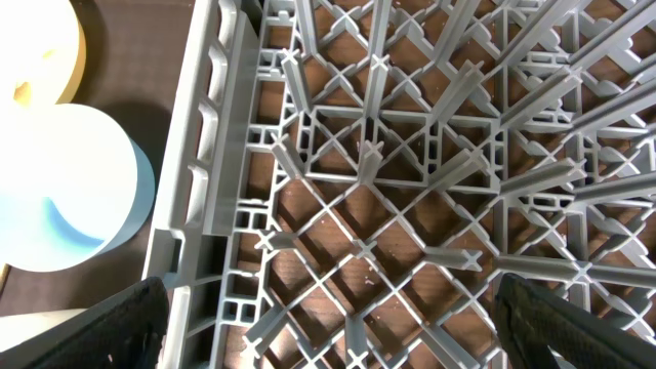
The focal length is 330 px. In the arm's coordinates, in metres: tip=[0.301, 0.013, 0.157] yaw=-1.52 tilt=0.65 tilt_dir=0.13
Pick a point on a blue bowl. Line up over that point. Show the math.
Blue bowl: at (62, 195)
Where the gripper would land: (338, 275)
Gap right in the picture: about -0.232 m
Gap up in the picture: about 0.062 m
Picture right, in the arm's axes = (cos(yaw), sin(yaw)) = (cos(-1.52), sin(-1.52)) = (0.051, -0.999)
Picture up, in the arm's axes = (-sin(yaw), cos(yaw)) = (0.999, 0.051)
Move = gap right * picture right + gap up * picture up = -0.232 * (0.051, -0.999) + 0.062 * (0.999, 0.051) = (0.050, 0.235) m
Target = tip + move = (0.301, 0.013) + (0.050, 0.235) = (0.351, 0.248) m
Length of the move = sqrt(0.050^2 + 0.235^2) = 0.240 m
Lined up already (within 0.02 m)? 0.240 >= 0.02, so no
